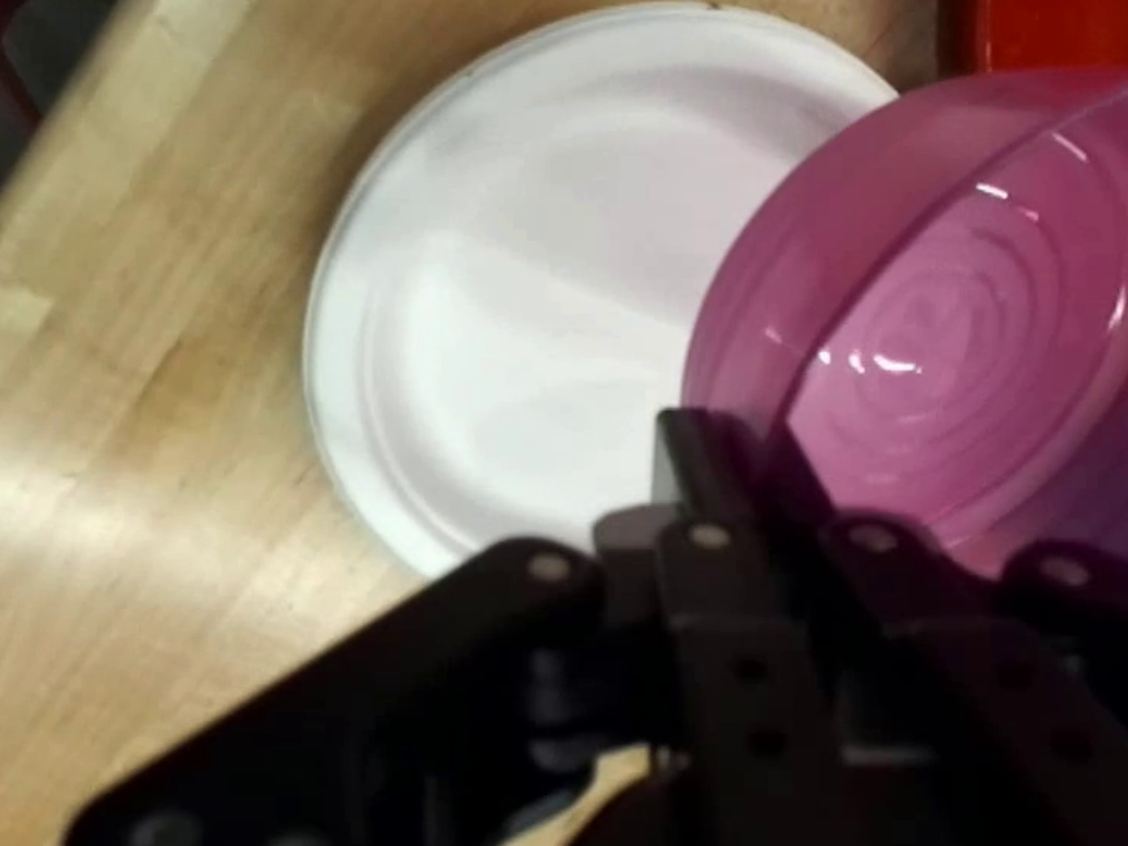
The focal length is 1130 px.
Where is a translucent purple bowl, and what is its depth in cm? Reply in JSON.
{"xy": [1071, 313], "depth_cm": 20.5}
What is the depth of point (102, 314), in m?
0.250
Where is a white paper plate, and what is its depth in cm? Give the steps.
Pixel: (560, 189)
Edge pixels: (380, 537), (706, 5)
Span in pixels = √((706 − 380)² + (537 − 5)²) = 624 px
Real span ≈ 13.7 cm
Distance from the camera = focal length × real span / span in pixels = 1130 × 13.7 / 624 = 24.8 cm
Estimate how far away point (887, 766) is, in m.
0.094
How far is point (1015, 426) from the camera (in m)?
0.217
